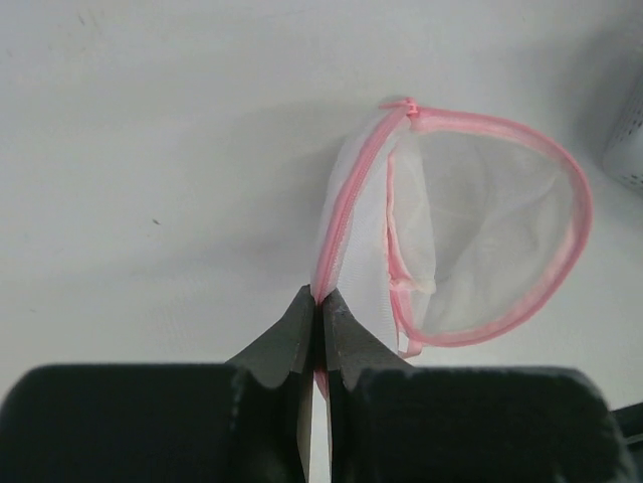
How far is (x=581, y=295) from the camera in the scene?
14.87 inches

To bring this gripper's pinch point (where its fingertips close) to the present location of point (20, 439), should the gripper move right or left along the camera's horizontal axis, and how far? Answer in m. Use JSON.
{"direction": "left", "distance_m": 0.022}

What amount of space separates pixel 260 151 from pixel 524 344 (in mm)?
307

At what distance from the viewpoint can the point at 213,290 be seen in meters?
0.353

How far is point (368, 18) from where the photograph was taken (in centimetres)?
38.4

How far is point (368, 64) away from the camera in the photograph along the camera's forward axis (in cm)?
38.0

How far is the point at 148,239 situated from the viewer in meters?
0.352

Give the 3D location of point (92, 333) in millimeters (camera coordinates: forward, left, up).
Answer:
(342, 202, -75)

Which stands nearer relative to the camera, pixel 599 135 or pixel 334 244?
pixel 334 244

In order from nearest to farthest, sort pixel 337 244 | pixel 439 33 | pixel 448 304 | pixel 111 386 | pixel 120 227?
pixel 111 386, pixel 337 244, pixel 448 304, pixel 120 227, pixel 439 33

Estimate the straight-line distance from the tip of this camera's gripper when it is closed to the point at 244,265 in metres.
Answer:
0.219

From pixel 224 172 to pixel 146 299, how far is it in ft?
0.437

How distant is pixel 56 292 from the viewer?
1.125ft

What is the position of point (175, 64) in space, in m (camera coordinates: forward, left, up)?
(0.366, 0.139, 0.171)

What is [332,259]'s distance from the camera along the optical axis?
5.18 inches

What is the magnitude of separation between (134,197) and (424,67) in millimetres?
302

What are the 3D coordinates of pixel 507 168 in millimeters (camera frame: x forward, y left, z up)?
(325, -152, 66)

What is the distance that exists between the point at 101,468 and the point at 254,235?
335 millimetres

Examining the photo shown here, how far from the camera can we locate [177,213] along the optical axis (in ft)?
1.167

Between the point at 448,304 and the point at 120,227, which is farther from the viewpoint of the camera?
the point at 120,227

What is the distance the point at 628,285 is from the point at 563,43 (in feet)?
0.823

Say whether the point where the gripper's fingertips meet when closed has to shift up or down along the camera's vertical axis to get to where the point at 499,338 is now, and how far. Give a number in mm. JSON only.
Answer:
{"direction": "down", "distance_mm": 68}

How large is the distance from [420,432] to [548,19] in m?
0.495

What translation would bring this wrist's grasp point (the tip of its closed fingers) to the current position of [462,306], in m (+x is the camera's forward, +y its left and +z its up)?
(0.168, -0.114, -0.030)

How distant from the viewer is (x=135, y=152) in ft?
1.172

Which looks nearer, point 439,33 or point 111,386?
point 111,386

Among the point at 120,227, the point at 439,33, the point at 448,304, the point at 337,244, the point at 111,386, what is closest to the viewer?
the point at 111,386
